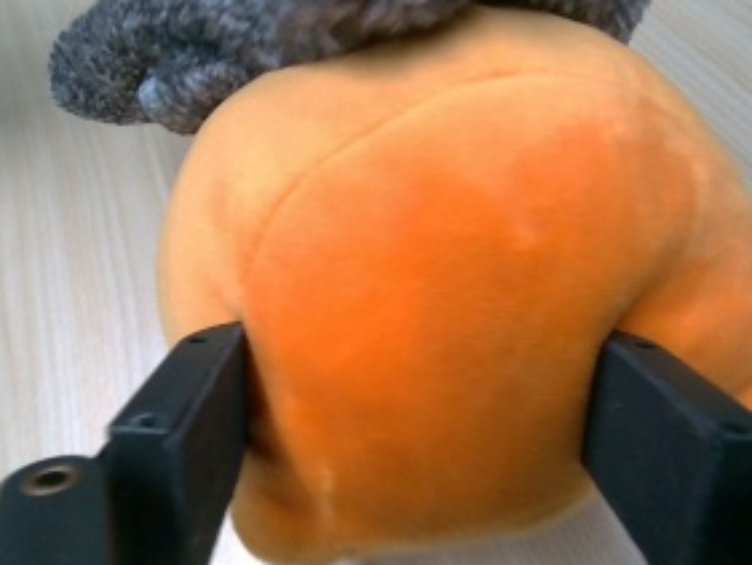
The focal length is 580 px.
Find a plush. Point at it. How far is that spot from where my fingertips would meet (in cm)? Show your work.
Where the fingertips would meet: at (401, 355), depth ~ 11.2 cm
Plush: at (458, 242), depth ~ 7.6 cm
Forward = object depth - fingertip depth = 7.6 - 11.2 = -3.6 cm
Right of the fingertips ~ 0.5 cm
Down from the fingertips ~ -1.7 cm
Total distance = sqrt(forward**2 + right**2 + down**2) = sqrt((-3.6)**2 + 0.5**2 + (-1.7)**2) = 4.0 cm
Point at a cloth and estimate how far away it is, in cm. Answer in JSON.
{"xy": [231, 41], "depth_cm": 11.9}
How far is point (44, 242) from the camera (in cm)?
23.4
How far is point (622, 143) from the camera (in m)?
0.077
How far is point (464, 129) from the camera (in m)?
0.076
